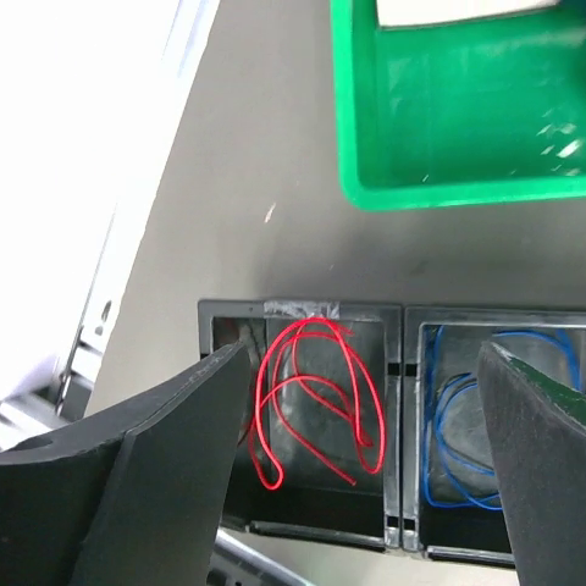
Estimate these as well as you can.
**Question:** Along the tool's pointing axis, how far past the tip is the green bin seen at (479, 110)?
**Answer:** 0.203 meters

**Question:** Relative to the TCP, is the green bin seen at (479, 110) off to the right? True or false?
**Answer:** True

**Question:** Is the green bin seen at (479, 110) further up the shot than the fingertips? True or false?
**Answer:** True

